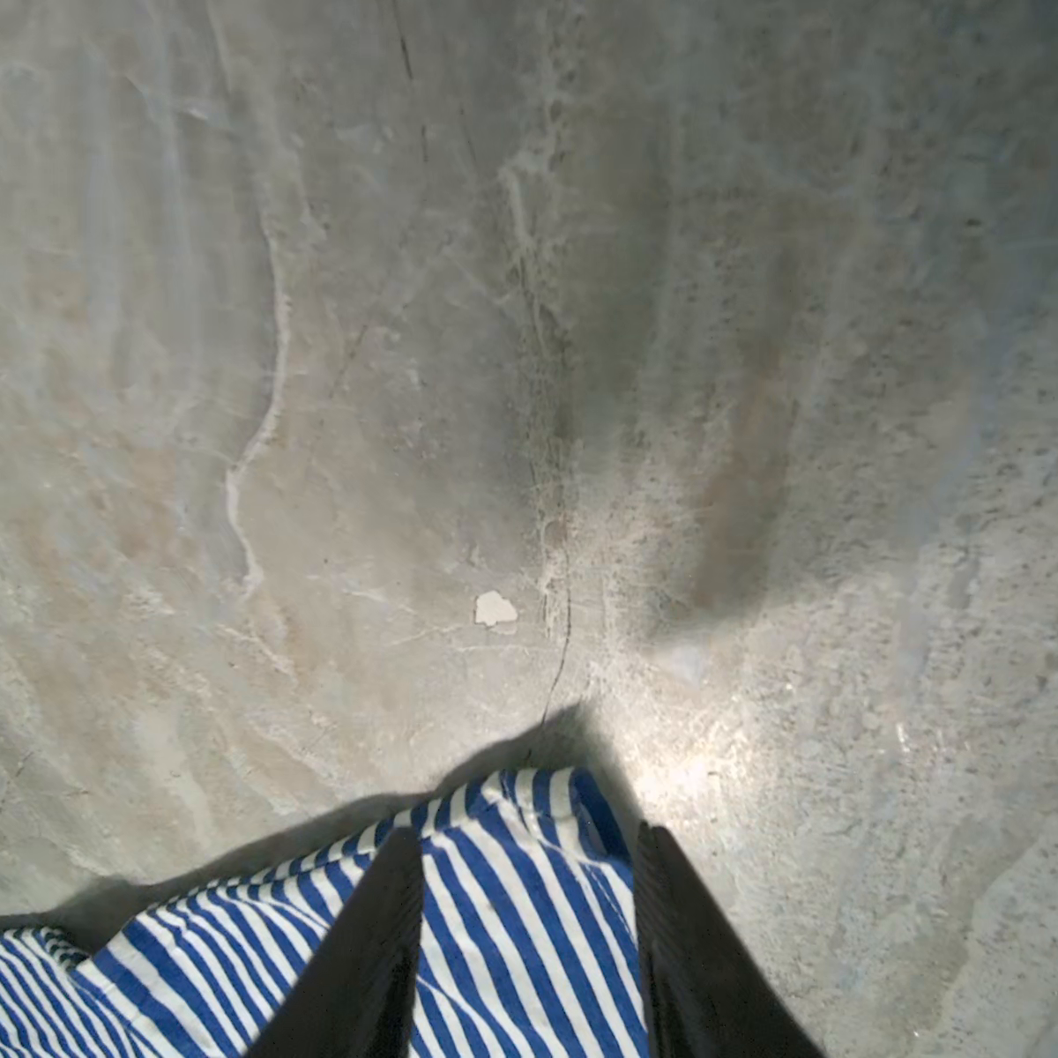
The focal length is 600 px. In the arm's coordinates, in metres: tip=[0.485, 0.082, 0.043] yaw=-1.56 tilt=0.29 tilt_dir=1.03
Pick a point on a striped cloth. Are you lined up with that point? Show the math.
Striped cloth: pixel (527, 938)
Spot straight below the gripper: (555, 724)
Error right in the picture ≈ -0.007 m
Error up in the picture ≈ -0.056 m
Picture right, in the arm's axes = (cos(yaw), sin(yaw)) = (cos(-1.56), sin(-1.56)) = (0.011, -1.000)
Picture up, in the arm's axes = (-sin(yaw), cos(yaw)) = (1.000, 0.011)
Move = error right · picture right + error up · picture up = -0.007 · (0.011, -1.000) + (-0.056) · (1.000, 0.011) = (-0.056, 0.006) m
New position = tip + move = (0.485, 0.082) + (-0.056, 0.006) = (0.429, 0.088) m
Distance to move = √((-0.056)² + 0.006²) = 0.056 m
Lined up (within 0.02 m)? 0.056 ≥ 0.02, so no
